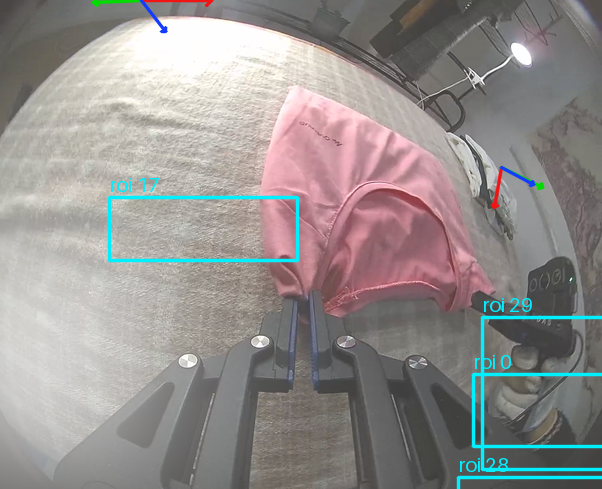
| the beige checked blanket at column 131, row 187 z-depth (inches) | 4.9 |
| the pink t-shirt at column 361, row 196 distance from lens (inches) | 6.7 |
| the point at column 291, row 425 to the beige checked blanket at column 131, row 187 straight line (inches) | 7.4 |
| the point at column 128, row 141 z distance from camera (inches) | 5.2 |
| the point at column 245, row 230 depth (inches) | 5.9 |
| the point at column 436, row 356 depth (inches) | 7.3 |
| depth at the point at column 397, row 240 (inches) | 7.0 |
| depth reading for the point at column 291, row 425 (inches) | 4.4 |
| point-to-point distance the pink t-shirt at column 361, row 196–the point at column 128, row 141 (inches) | 7.5 |
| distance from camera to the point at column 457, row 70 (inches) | 39.3 |
